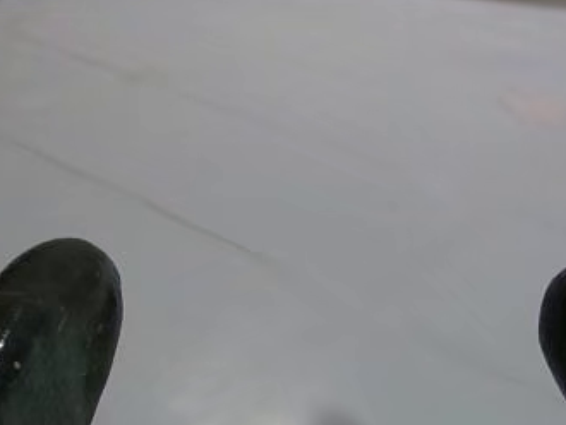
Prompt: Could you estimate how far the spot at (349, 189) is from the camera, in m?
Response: 0.325 metres

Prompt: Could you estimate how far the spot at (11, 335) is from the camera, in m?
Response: 0.071 metres

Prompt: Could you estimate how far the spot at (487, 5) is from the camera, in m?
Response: 0.778 metres

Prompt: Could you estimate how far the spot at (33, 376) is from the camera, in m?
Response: 0.070 metres

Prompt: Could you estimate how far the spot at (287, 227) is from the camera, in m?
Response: 0.287 metres

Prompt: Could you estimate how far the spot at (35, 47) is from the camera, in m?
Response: 0.452 metres

